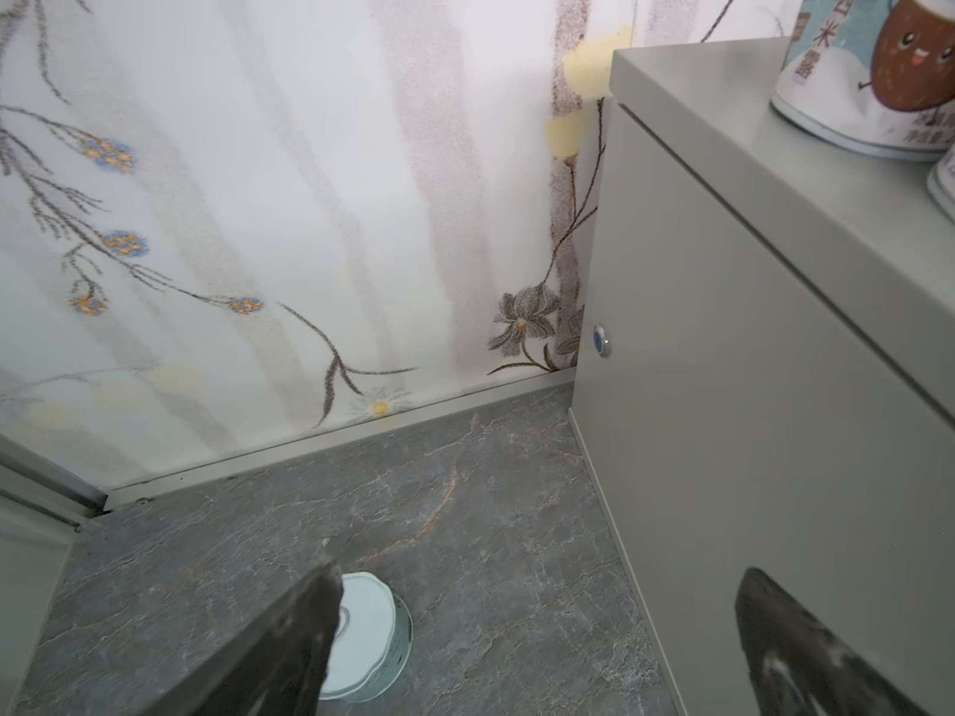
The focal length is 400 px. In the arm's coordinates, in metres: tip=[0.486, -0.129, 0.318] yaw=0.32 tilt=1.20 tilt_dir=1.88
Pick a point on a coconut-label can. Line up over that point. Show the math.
Coconut-label can: pixel (890, 73)
Spot straight below the gripper: (525, 696)
Error right in the picture ≈ 0.116 m
Error up in the picture ≈ 0.123 m
Picture right, in the arm's axes = (cos(yaw), sin(yaw)) = (cos(0.32), sin(0.32)) = (0.949, 0.315)
Picture up, in the arm's axes = (-sin(yaw), cos(yaw)) = (-0.315, 0.949)
Move = error right × picture right + error up × picture up = 0.116 × (0.949, 0.315) + 0.123 × (-0.315, 0.949) = (0.071, 0.153) m
Target = tip + move = (0.486, -0.129) + (0.071, 0.153) = (0.557, 0.024) m
Distance to move = √(0.071² + 0.153²) = 0.169 m
Lined up already (within 0.02 m)? 0.169 ≥ 0.02, so no
